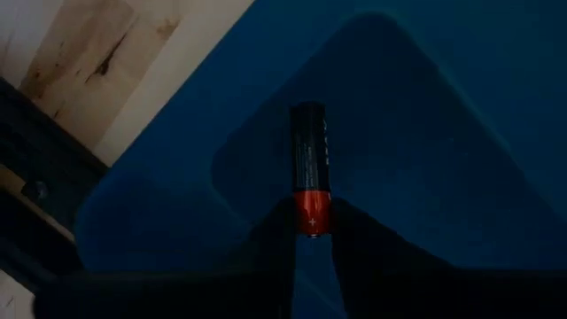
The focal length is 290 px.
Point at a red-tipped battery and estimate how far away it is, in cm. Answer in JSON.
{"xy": [310, 153], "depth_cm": 10.4}
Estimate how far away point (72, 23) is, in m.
0.125
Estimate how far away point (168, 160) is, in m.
0.135
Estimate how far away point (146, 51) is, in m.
0.126
